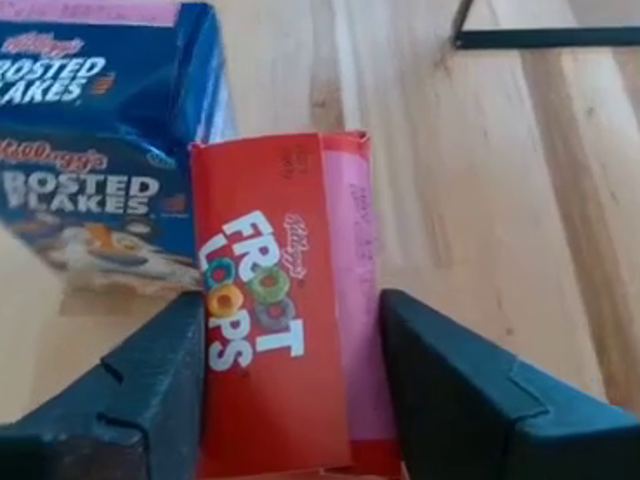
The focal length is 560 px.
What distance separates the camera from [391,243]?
22.2 centimetres

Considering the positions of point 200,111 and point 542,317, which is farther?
point 542,317

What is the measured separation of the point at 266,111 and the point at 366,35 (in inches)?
2.35

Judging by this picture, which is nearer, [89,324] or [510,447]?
[510,447]

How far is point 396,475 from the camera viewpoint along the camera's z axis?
9.4 cm

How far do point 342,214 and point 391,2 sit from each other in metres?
0.197

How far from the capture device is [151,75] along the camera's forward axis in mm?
113

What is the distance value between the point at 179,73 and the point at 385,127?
0.139m

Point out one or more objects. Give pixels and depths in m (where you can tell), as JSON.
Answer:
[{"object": "blue cereal box", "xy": [70, 167]}, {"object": "red cereal box", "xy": [278, 314], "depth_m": 0.094}]

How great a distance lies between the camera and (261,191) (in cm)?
9.8

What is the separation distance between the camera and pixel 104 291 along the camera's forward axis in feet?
0.691

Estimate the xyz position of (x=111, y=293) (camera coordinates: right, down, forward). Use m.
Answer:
(-0.081, 0.021, 0.211)

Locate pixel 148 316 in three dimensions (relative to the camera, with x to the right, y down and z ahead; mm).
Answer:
(-65, 29, 209)

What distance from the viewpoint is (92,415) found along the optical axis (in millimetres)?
58

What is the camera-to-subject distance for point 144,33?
0.115 meters

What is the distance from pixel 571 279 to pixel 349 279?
0.493 ft

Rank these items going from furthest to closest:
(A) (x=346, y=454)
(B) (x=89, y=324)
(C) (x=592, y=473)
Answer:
(B) (x=89, y=324), (A) (x=346, y=454), (C) (x=592, y=473)

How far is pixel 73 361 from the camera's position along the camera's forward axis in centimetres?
20.1
